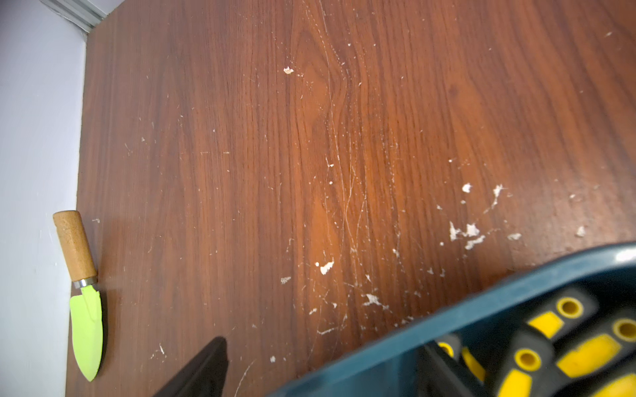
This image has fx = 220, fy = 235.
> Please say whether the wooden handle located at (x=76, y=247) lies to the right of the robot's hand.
No
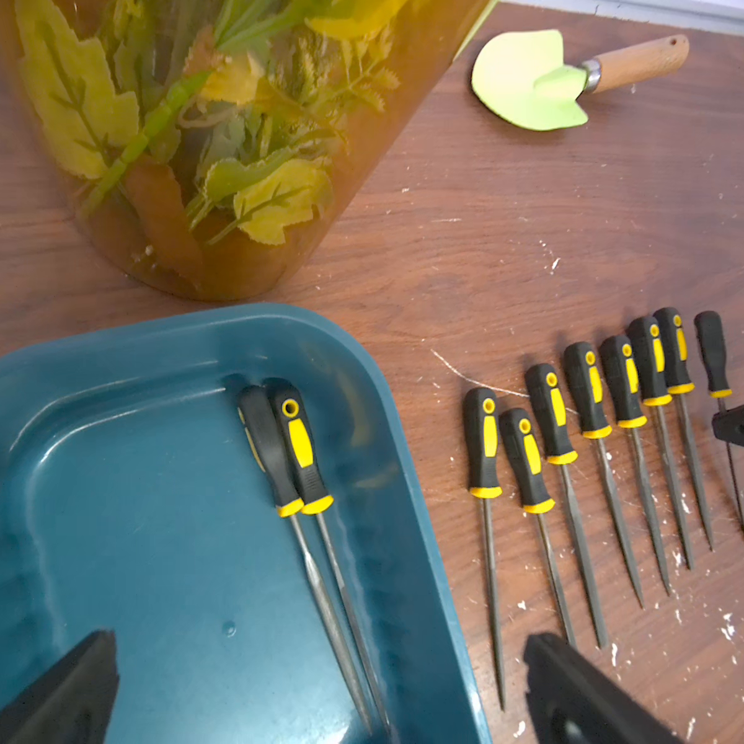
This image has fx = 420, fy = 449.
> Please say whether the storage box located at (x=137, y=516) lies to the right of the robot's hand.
No
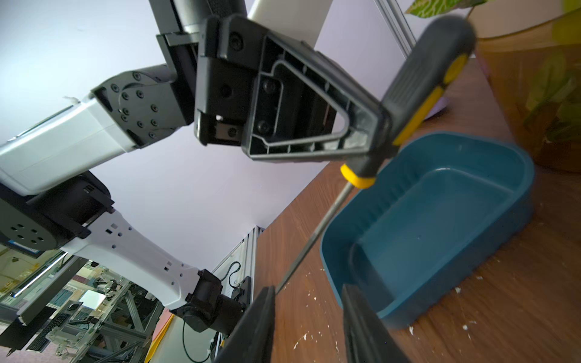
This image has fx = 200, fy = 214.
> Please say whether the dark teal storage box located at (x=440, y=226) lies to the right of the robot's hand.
Yes
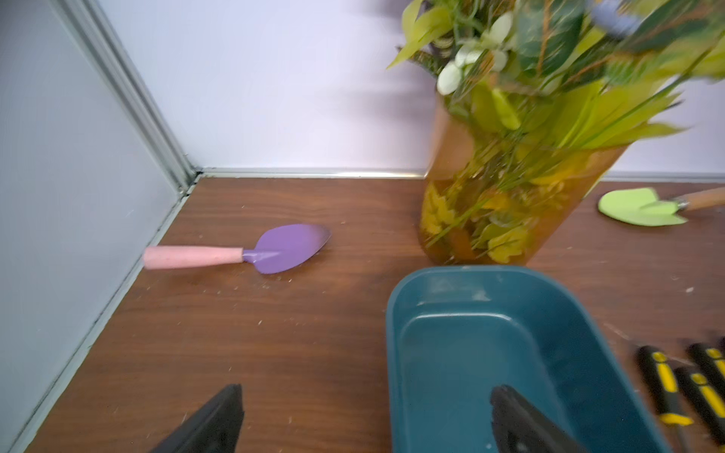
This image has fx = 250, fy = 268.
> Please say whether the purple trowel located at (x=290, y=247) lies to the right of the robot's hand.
No
